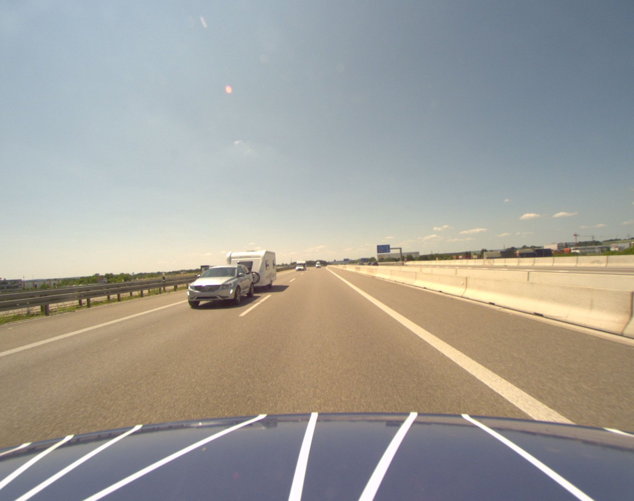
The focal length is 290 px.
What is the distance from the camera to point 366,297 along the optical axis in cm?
1347

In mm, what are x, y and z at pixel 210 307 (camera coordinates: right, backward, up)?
(-4369, -11879, -2363)

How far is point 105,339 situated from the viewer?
7.10 metres

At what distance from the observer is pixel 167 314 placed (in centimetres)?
1062

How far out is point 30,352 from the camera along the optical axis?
6.16 metres

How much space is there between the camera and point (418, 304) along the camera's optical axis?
35.0 ft

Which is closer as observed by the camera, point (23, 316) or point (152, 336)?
point (152, 336)

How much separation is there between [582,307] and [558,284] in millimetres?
4352

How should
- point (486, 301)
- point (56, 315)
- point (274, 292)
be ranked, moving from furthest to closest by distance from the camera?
1. point (274, 292)
2. point (56, 315)
3. point (486, 301)

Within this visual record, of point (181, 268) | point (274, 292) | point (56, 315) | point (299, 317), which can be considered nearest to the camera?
point (299, 317)

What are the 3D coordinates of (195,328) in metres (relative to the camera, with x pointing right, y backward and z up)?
(-3.35, -7.90, -2.16)

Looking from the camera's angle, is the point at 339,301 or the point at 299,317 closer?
the point at 299,317

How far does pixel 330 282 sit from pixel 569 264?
2979cm

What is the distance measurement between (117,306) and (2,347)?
6904mm

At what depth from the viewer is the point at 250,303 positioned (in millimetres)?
12525

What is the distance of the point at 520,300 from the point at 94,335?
37.9 ft

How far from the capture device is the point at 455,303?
10766 millimetres

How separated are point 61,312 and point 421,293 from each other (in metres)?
16.1

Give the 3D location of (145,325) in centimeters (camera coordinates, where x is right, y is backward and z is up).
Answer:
(-515, -864, -225)

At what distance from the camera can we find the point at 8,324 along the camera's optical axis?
1042 cm

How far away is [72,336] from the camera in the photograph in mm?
7501

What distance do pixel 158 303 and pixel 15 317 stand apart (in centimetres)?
480

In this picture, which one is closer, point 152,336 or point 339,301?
point 152,336
